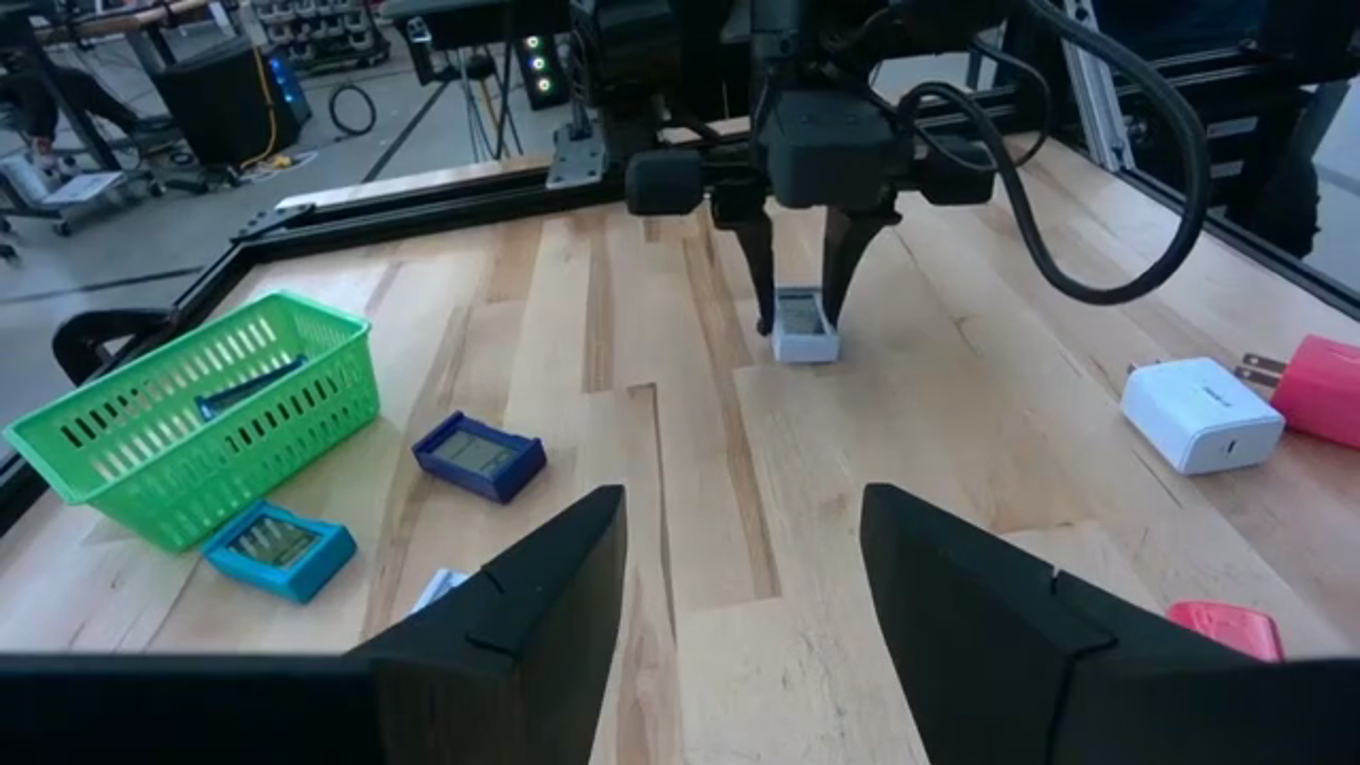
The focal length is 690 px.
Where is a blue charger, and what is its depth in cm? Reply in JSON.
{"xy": [281, 551], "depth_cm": 31.3}
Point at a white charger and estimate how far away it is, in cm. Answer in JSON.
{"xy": [1197, 413], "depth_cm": 27.8}
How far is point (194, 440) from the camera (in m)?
0.320
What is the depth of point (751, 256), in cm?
37.0
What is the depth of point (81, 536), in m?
0.358
